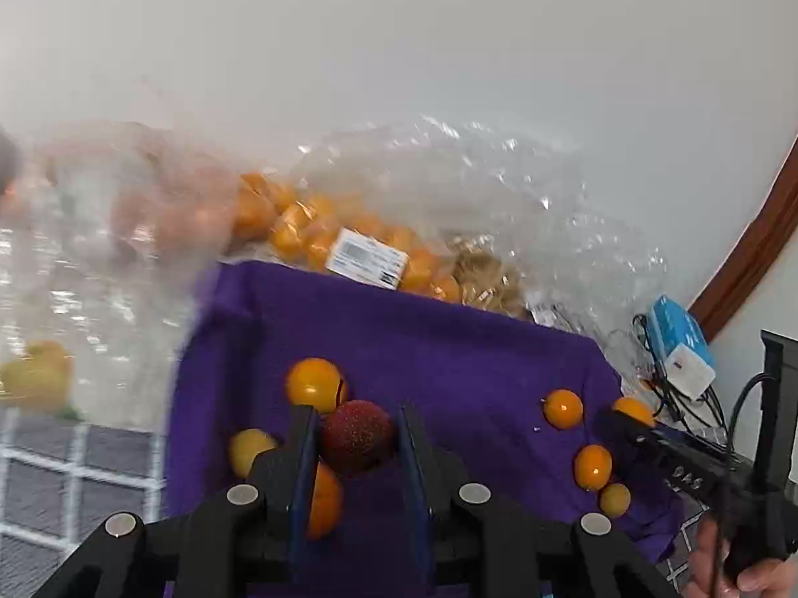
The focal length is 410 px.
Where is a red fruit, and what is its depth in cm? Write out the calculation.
Location: (356, 434)
Edges: (324, 460), (387, 415)
Size in pixels = √((387 − 324)² + (460 − 415)²) = 77 px
True size ≈ 2.3 cm
Depth = focal length × true size ÷ size in pixels = 410 × 2.3 ÷ 77 = 12.2 cm
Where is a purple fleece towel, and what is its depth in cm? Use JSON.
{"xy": [477, 375], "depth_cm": 29.9}
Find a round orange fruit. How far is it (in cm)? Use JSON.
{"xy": [561, 408], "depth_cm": 27.5}
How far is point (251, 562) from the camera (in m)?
0.063
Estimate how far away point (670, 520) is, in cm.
20.7
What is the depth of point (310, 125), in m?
0.345
